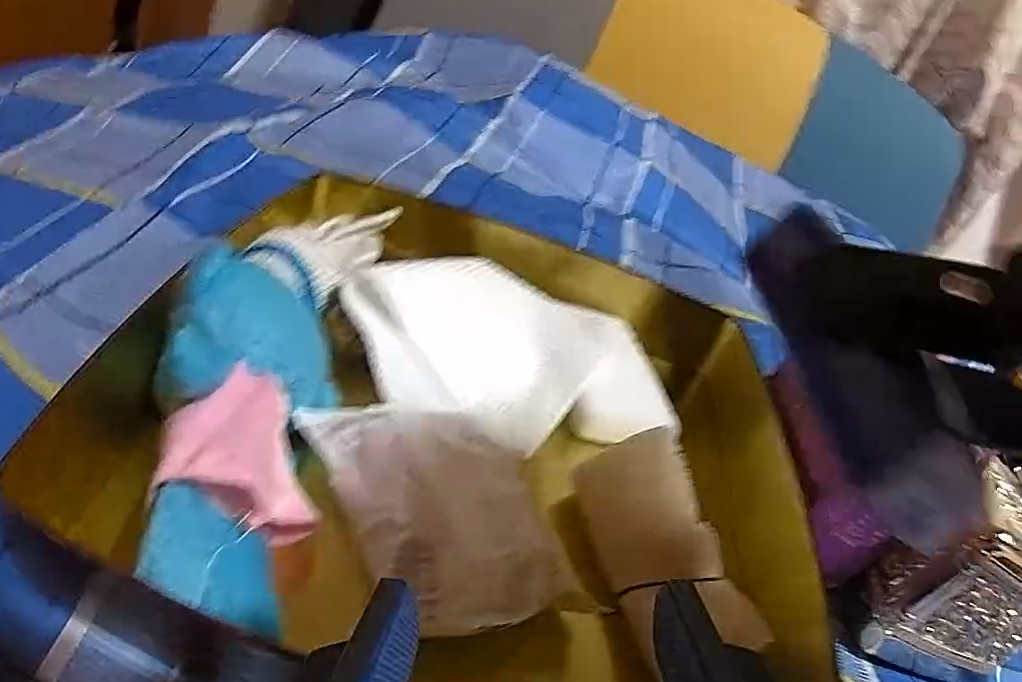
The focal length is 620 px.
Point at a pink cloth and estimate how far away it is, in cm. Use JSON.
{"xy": [222, 440], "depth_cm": 16.8}
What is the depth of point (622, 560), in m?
0.24
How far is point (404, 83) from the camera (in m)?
0.66
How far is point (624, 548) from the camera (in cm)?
23.7
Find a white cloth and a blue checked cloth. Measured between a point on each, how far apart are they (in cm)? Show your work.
White cloth: pixel (455, 331), depth ≈ 28.4 cm
Blue checked cloth: pixel (66, 173), depth ≈ 32.4 cm
Offset in the image plane ≈ 33.5 cm
Depth offset = 32.4 - 28.4 = 4.0 cm
Distance = sqrt(offset in the image plane^2 + depth offset^2) = sqrt(33.5^2 + 4.0^2) = 33.7 cm
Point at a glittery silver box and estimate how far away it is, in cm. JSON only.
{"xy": [973, 603], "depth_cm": 23.2}
